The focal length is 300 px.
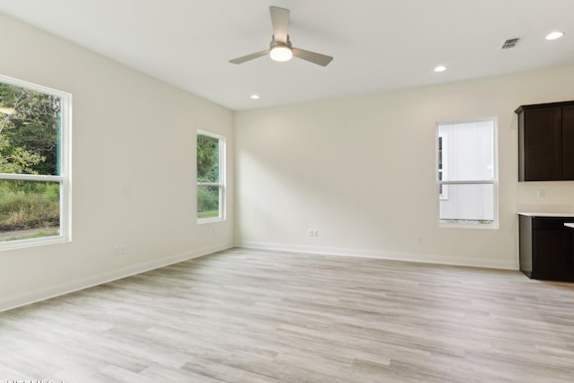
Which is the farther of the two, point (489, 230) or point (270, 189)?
point (270, 189)

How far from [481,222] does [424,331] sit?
10.3 ft

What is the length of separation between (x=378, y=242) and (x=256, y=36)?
12.6 ft

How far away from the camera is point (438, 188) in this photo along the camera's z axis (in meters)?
4.95

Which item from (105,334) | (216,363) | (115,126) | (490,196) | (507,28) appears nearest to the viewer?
(216,363)

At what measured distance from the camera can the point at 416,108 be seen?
200 inches

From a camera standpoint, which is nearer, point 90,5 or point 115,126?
point 90,5

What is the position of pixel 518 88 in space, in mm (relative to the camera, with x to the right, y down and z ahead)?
(3458, -1544, 4461)

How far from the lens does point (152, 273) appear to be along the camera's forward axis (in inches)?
170

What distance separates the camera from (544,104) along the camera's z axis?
410cm

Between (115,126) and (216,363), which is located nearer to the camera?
(216,363)

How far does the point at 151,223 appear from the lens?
457 cm

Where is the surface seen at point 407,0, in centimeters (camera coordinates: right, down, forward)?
(110, -175, 273)

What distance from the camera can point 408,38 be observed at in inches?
134

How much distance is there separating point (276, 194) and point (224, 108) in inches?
82.8

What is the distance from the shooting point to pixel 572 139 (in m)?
4.01

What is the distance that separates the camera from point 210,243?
579cm

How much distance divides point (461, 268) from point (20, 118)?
6008 mm

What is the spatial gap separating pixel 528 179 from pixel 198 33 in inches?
188

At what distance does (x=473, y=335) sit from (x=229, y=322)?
203 cm

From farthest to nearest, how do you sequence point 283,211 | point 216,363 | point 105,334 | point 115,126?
point 283,211 > point 115,126 > point 105,334 > point 216,363

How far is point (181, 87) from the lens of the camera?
5.02 metres

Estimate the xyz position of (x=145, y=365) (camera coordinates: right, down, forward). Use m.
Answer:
(-0.94, 1.16, 1.97)
